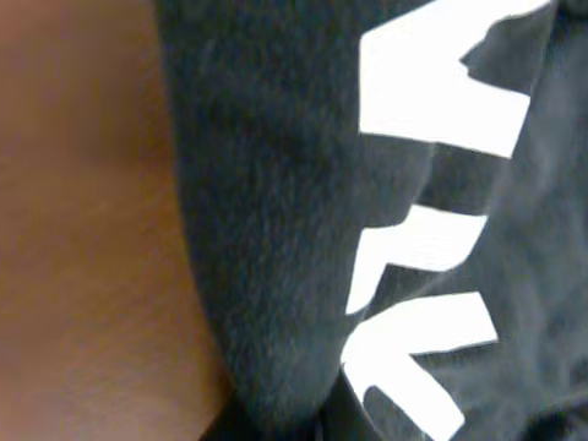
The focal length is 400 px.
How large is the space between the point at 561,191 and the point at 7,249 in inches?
9.32

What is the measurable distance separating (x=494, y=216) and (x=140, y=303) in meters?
0.152

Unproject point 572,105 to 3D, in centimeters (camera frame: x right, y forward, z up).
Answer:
(14.1, 19.8, 5.8)

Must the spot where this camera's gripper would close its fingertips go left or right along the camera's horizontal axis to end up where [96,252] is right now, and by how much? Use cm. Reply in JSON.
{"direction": "left", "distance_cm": 6.6}

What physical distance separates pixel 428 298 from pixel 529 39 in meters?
0.125

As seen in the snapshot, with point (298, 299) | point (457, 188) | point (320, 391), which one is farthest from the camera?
point (457, 188)

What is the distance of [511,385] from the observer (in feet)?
0.612

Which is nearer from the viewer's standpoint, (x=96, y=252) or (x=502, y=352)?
(x=96, y=252)

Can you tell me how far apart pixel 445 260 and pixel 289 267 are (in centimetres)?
9.6

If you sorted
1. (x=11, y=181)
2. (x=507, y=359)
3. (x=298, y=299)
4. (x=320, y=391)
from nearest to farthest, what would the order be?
1. (x=320, y=391)
2. (x=298, y=299)
3. (x=11, y=181)
4. (x=507, y=359)

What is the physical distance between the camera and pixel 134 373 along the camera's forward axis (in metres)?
0.138

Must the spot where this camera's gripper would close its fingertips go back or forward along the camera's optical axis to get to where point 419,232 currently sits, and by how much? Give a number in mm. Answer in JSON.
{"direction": "forward", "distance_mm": 59}

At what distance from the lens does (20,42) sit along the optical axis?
0.128 meters

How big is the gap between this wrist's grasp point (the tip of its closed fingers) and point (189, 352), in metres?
0.062

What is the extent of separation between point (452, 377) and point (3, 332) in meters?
0.169

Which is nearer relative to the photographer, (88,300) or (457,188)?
(88,300)

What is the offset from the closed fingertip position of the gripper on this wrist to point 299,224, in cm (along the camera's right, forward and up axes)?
(0.2, 0.2, 3.3)

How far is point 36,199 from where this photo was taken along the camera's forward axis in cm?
12.9

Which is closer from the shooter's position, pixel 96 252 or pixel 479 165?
pixel 96 252

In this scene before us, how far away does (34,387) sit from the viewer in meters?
0.128

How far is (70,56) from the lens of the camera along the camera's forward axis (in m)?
0.132

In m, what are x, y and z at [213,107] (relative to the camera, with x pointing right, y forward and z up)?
(-0.020, 0.101, 0.029)

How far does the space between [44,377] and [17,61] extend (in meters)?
0.103

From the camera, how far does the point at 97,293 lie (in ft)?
0.441

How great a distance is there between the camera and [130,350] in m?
0.137

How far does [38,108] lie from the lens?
12.9 cm

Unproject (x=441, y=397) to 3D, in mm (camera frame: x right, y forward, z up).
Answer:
(62, 166, -75)
